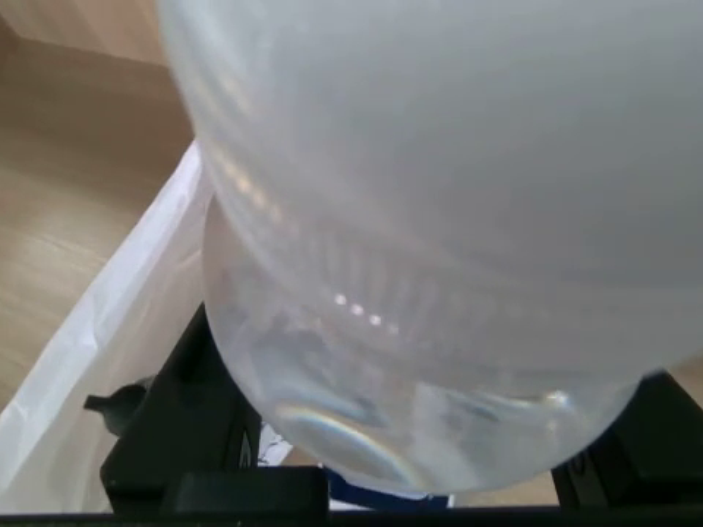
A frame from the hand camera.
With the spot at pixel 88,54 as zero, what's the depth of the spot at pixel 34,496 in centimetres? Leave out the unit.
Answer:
-39.4
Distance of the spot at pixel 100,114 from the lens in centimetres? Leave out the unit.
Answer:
63.0
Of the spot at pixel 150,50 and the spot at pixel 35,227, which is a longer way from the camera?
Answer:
spot at pixel 150,50
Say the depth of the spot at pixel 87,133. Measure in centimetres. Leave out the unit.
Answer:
61.5
